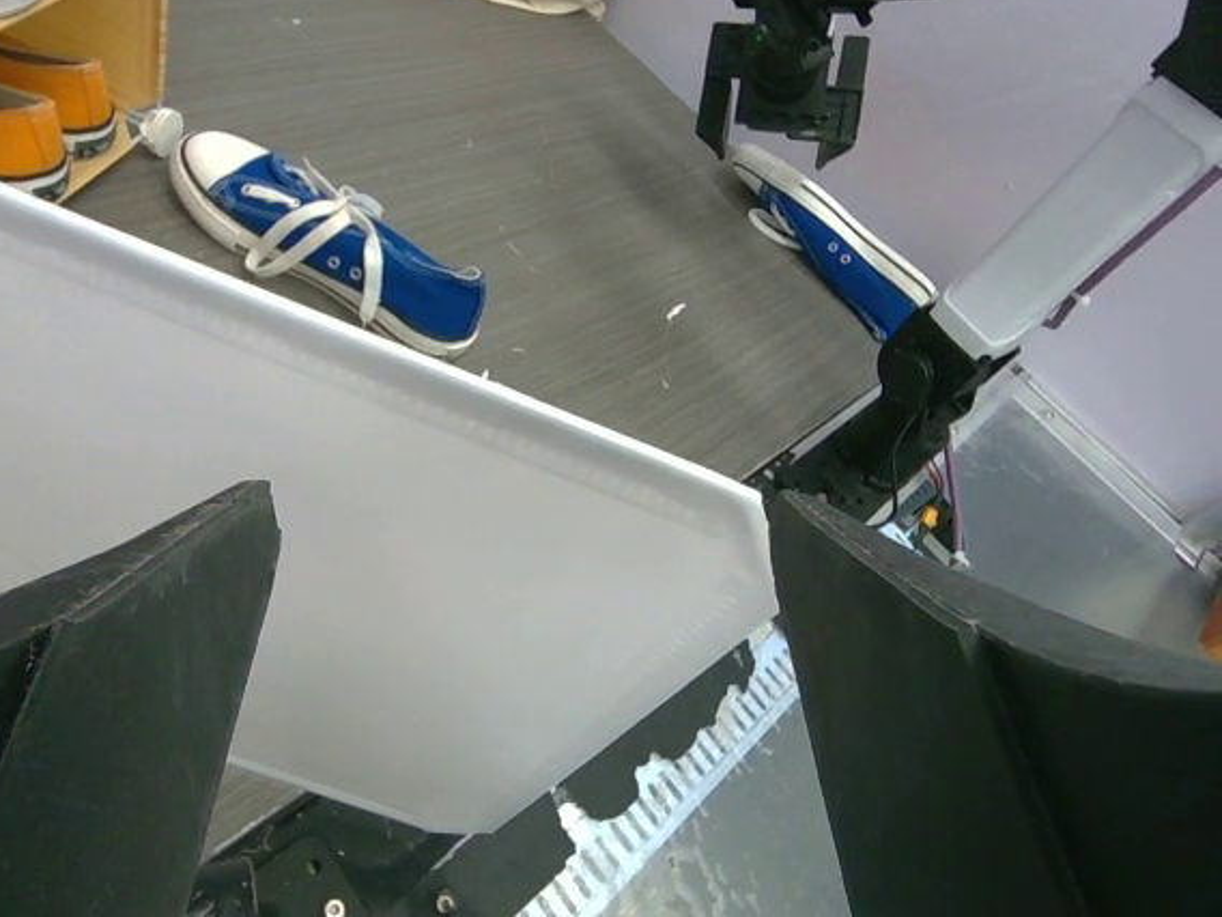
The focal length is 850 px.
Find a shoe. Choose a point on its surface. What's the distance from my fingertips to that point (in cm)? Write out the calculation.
Where the fingertips would meet: at (521, 500), depth ~ 14.9 cm
Shoe: at (267, 207), depth ~ 57.8 cm
Forward = object depth - fingertip depth = 57.8 - 14.9 = 42.9 cm
Right of the fingertips ~ -17.9 cm
Down from the fingertips ~ -15.1 cm
Distance = sqrt(forward**2 + right**2 + down**2) = sqrt(42.9**2 + (-17.9)**2 + (-15.1)**2) = 48.9 cm
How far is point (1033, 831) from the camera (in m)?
0.073
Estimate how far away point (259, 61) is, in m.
0.744
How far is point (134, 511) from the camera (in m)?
0.226
